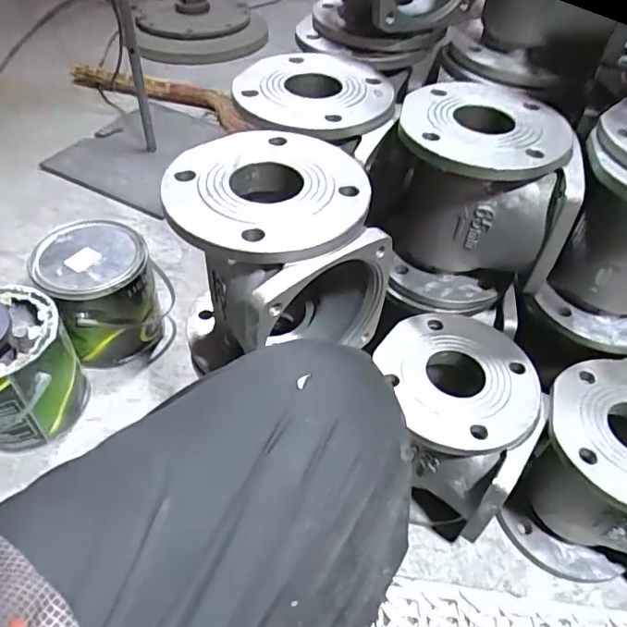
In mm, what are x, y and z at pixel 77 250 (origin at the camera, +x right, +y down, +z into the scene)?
(-322, -86, 738)

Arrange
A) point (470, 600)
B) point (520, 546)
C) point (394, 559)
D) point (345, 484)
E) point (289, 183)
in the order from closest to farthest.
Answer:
point (345, 484), point (394, 559), point (470, 600), point (289, 183), point (520, 546)

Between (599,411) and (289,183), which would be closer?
(289,183)

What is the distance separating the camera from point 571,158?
53.3cm

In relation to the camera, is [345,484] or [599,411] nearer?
[345,484]

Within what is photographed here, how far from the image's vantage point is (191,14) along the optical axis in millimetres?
1257

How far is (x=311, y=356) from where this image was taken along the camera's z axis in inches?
12.01

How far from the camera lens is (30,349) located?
2.073 feet

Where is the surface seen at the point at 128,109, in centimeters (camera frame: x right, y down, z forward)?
(-41.5, -45.6, 121.2)

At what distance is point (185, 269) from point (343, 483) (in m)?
0.732

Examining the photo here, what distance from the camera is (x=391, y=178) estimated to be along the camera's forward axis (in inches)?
26.58

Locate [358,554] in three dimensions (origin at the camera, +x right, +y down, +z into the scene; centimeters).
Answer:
(2.5, 13.3, 29.8)

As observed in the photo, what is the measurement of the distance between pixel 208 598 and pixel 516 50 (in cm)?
60.8

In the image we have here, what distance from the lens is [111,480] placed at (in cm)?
28.8

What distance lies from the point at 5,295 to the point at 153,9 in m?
0.966

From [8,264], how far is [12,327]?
1.065 ft

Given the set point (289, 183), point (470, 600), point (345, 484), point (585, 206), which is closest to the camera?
point (345, 484)

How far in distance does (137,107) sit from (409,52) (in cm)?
75.0

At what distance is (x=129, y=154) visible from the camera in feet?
3.683

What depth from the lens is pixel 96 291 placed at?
2.301 feet

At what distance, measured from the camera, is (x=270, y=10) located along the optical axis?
140.9 cm
